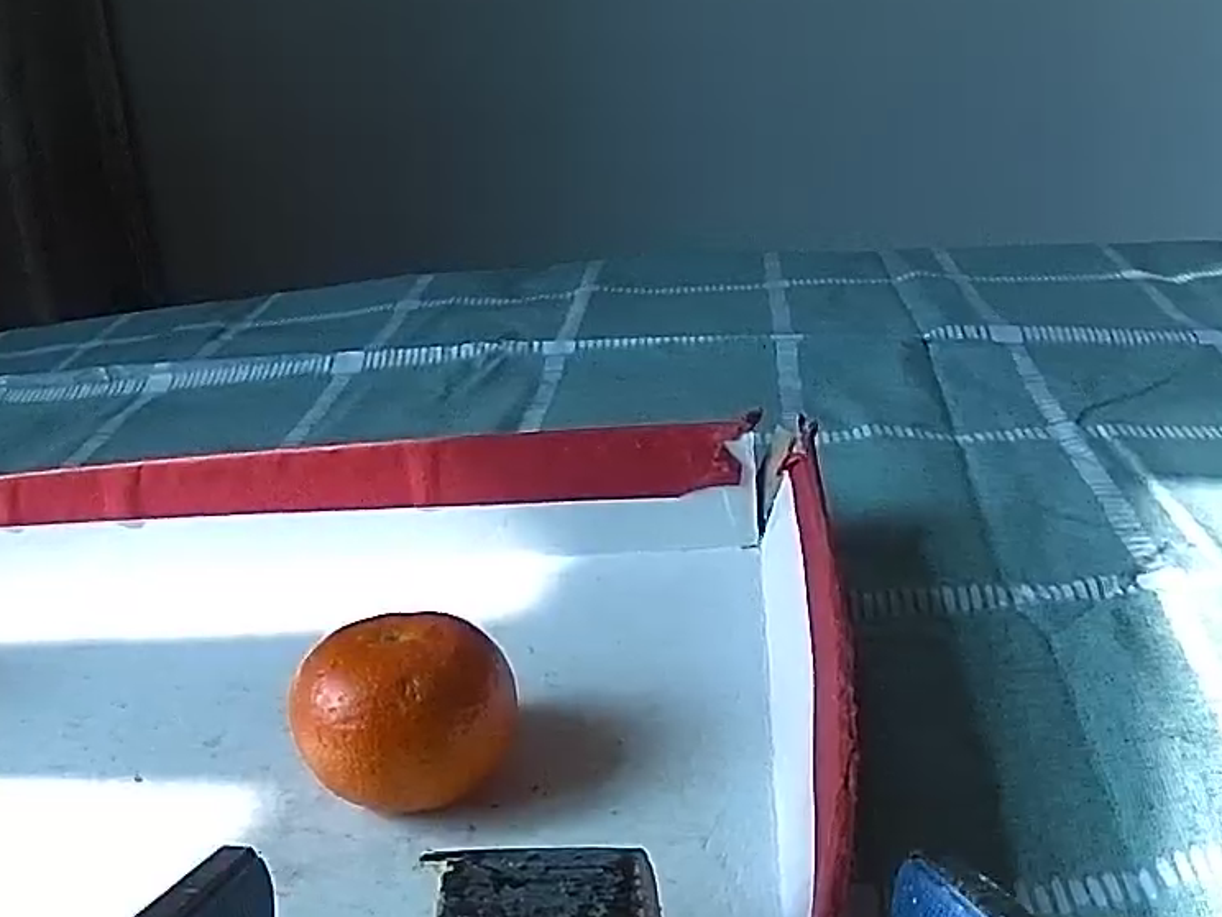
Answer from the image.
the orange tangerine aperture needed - 4.6 centimeters
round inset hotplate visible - false
